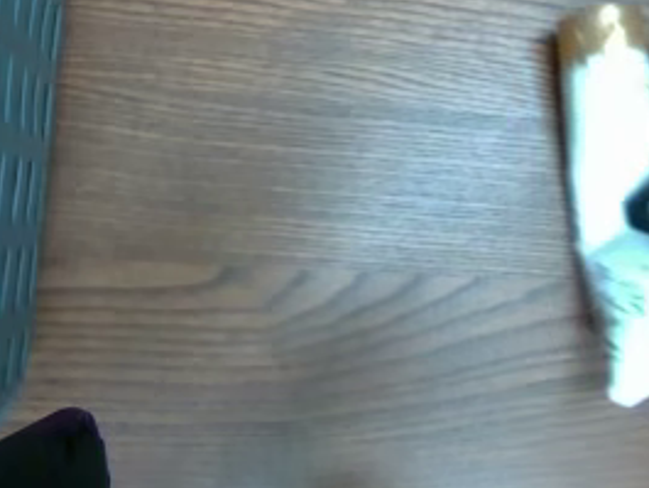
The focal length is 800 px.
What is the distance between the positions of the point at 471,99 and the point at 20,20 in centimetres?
22.0

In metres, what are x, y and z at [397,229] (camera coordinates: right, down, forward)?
(0.041, -0.008, 0.439)

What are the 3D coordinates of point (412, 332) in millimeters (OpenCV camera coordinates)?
(49, 48, 440)

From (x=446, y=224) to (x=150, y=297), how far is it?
0.517 feet

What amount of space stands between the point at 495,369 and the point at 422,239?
0.272ft

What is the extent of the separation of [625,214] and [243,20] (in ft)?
0.75

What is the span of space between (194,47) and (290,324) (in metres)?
0.15

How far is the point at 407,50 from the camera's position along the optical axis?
0.44 meters

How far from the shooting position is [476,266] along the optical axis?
17.27 inches

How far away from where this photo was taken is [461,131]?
1.435 ft

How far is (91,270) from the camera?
17.42 inches

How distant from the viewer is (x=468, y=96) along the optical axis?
0.44 meters

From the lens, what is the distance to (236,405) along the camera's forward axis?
443 mm

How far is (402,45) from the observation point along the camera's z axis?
1.433 feet

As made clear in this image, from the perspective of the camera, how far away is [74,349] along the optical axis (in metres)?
0.44

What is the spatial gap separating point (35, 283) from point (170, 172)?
8.3cm

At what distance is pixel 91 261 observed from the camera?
0.44 m

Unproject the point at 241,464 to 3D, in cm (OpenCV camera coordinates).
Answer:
(-3.9, 11.3, 44.4)
